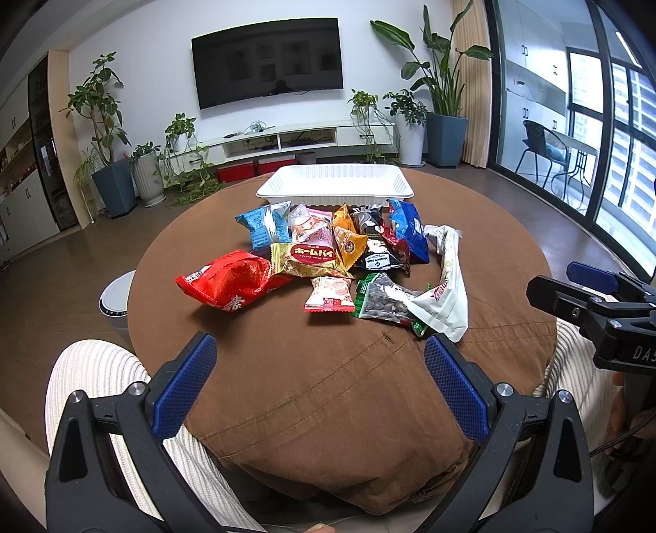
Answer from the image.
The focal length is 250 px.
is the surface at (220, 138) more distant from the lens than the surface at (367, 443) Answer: Yep
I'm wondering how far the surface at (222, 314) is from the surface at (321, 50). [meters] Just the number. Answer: 2.2
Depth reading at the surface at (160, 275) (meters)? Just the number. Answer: 0.3
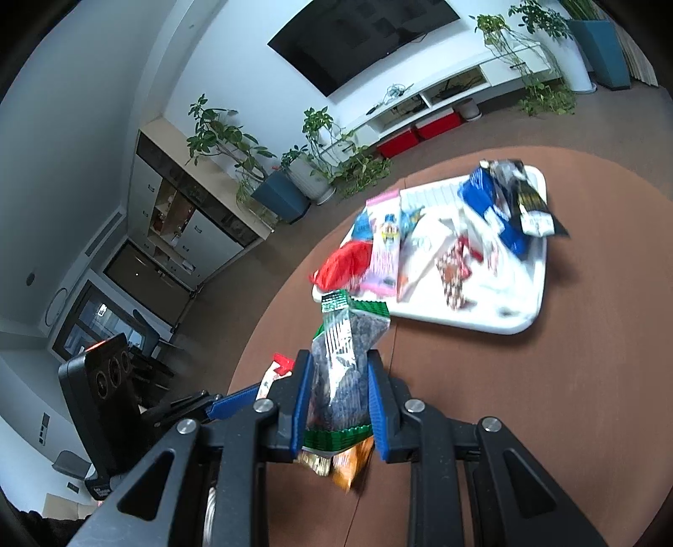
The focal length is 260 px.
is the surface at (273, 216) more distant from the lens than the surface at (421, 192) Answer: Yep
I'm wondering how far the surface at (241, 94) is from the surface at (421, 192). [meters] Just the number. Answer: 2.2
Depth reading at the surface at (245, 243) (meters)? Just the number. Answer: 3.0
